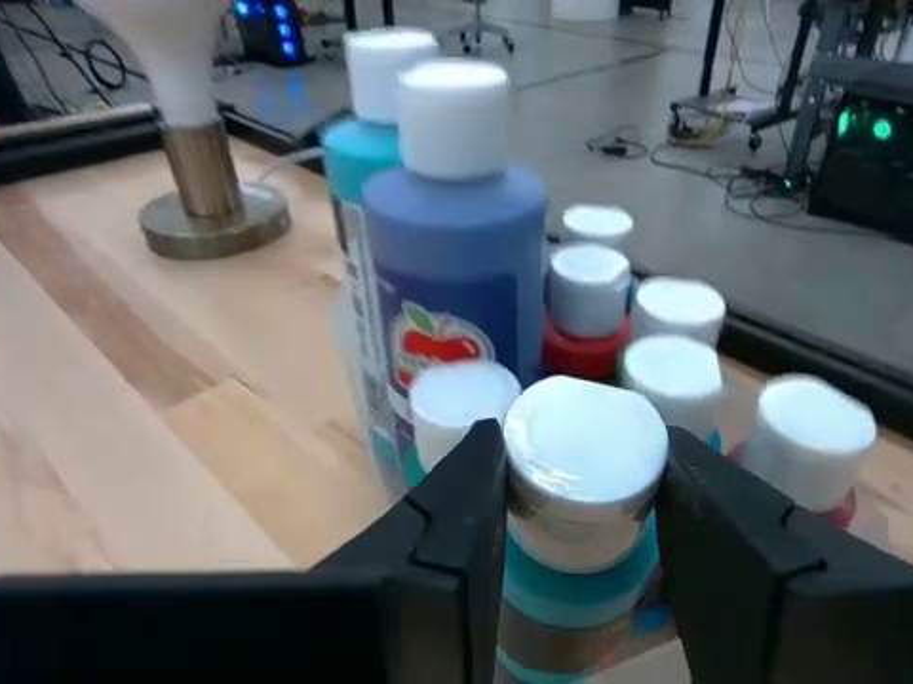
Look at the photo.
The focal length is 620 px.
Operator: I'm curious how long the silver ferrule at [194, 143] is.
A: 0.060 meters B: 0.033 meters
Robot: A
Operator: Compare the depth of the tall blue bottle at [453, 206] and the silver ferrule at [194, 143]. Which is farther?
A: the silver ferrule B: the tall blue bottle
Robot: A
